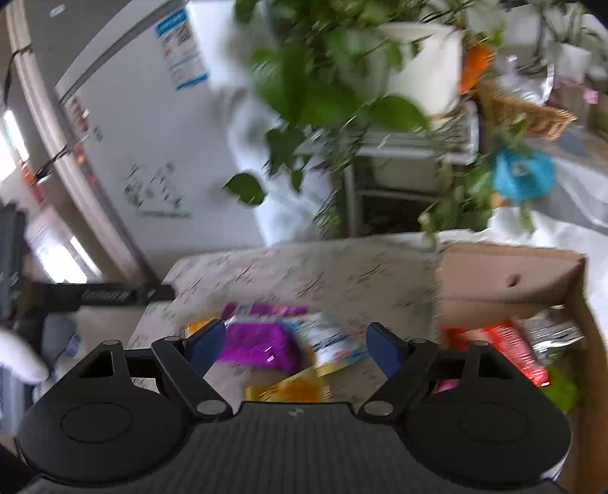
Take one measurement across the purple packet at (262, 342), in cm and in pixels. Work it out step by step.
Physical size ≈ 4.8 cm
Edges: (258, 366), (266, 322)
Apparent size = sqrt((266 - 258)^2 + (366 - 322)^2) = 45 px
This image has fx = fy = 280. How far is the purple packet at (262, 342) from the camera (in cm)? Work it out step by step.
Distance from the camera = focal length * physical size / apparent size = 280 * 4.8 / 45 = 29.9 cm
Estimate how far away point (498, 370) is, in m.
0.065
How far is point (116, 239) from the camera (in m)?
0.731
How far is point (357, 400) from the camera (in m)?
0.246
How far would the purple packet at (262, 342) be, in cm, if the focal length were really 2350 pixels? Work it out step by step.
Distance from the camera = focal length * physical size / apparent size = 2350 * 4.8 / 45 = 250.7 cm
